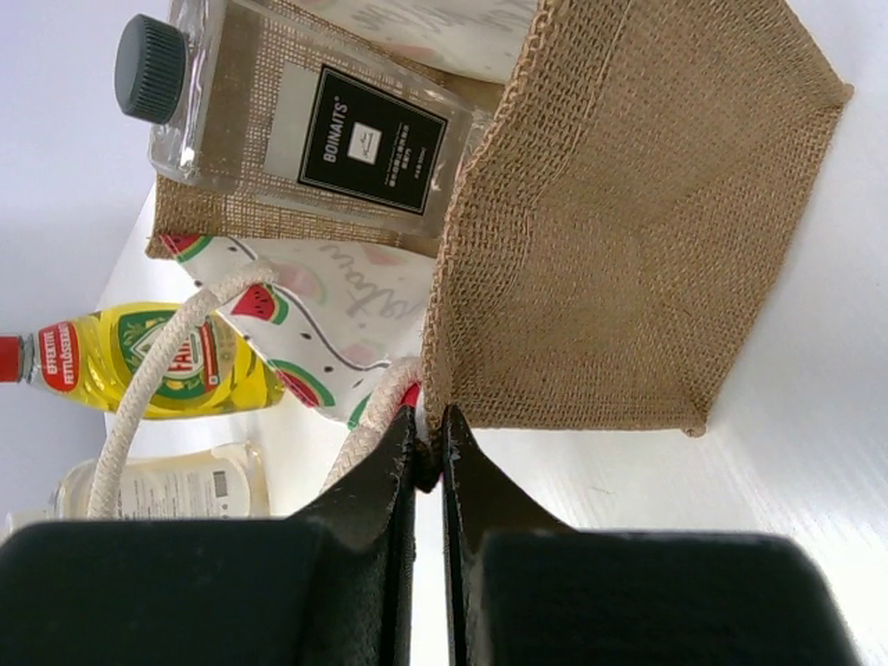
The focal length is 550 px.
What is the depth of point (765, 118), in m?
0.165
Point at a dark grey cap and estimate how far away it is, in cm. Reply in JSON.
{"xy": [149, 70], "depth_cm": 18.5}
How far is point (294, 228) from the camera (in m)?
0.250
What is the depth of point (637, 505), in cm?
23.8
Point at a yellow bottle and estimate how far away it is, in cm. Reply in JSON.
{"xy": [85, 360], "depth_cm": 36.2}
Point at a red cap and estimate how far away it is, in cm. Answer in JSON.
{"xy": [10, 346], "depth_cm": 34.4}
